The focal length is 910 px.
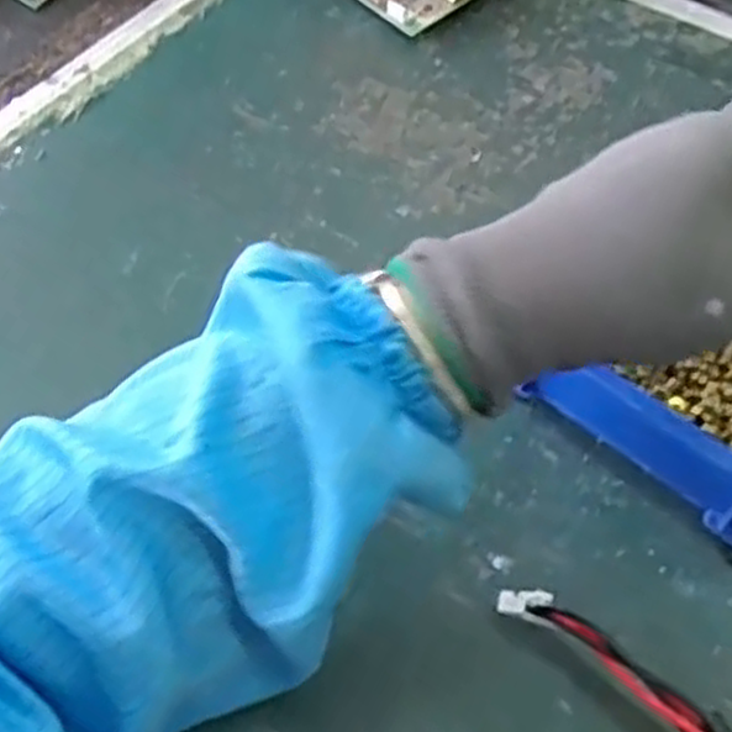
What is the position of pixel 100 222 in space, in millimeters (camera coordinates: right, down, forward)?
(-138, -74, 459)

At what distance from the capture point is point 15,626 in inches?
9.95

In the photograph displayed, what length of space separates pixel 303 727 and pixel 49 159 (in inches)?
12.77

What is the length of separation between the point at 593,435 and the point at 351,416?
188 millimetres

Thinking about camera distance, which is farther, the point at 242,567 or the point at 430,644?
the point at 430,644

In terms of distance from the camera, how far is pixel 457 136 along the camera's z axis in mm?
489

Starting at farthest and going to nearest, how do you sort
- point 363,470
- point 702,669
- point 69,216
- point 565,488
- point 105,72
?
point 105,72 > point 69,216 > point 565,488 > point 702,669 > point 363,470

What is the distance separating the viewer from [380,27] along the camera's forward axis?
0.53 m

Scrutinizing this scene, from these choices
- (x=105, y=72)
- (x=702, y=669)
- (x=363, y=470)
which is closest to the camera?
(x=363, y=470)

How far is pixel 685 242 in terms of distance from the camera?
0.26 metres

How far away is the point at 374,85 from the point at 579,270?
29.3 centimetres

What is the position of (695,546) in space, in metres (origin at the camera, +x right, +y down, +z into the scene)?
(0.129, 0.070, 0.373)

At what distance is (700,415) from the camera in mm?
364

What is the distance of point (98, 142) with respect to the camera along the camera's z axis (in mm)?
491

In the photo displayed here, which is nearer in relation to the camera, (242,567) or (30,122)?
(242,567)

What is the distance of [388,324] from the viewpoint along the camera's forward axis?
262 millimetres

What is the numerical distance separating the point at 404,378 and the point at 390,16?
1.106ft

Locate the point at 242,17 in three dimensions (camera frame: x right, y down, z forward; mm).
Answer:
(-77, -217, 549)

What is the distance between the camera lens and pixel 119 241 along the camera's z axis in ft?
1.49

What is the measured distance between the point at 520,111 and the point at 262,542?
324 mm

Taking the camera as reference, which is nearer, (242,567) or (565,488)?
(242,567)

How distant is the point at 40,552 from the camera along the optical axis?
257 millimetres

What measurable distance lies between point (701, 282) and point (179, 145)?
316mm
